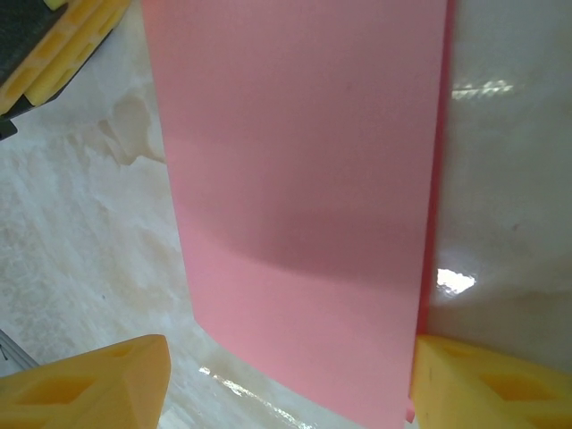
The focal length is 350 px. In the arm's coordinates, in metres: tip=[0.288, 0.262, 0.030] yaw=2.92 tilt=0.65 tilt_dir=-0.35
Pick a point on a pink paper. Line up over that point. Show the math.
Pink paper: pixel (298, 103)
Going straight down, the gripper lands at: (326, 314)
Gap right in the image ≈ -0.010 m
Gap up in the image ≈ 0.061 m
Image right, in the arm's axes = (cos(yaw), sin(yaw)) = (cos(2.92), sin(2.92)) = (-0.976, 0.220)
Image up, in the arm's axes = (-sin(yaw), cos(yaw)) = (-0.220, -0.976)
Move = gap right * image right + gap up * image up = -0.010 * (-0.976, 0.220) + 0.061 * (-0.220, -0.976) = (-0.004, -0.062) m
Goal = tip + move = (0.288, 0.262) + (-0.004, -0.062) = (0.284, 0.200) m
Distance to move = sqrt((-0.004)^2 + (-0.062)^2) = 0.062 m
Lined up to begin with (within 0.02 m)? 0.062 >= 0.02, so no
